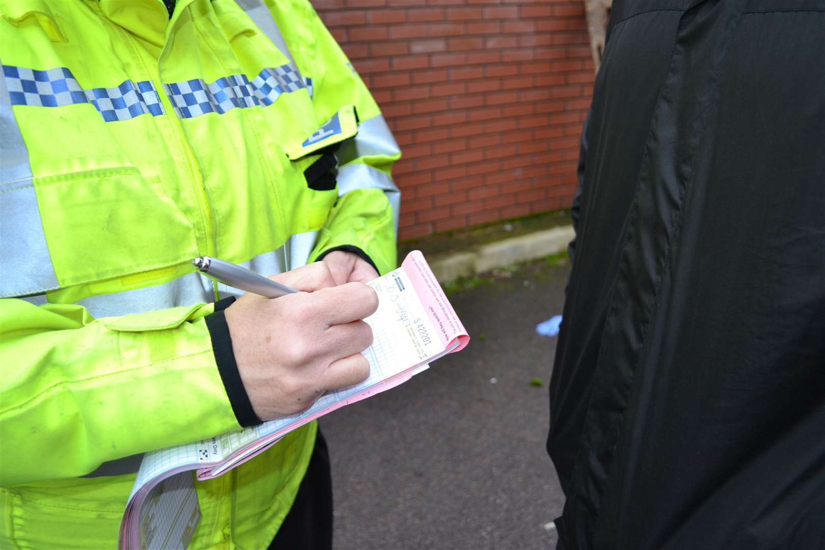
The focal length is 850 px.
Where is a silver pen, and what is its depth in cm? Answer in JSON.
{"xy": [241, 277], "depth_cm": 63.3}
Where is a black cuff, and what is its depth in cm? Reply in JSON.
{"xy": [229, 363], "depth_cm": 66.7}
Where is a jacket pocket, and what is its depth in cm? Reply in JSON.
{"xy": [110, 225], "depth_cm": 71.1}
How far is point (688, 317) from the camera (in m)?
0.657
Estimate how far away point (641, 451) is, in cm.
69.1
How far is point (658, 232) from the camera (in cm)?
67.9
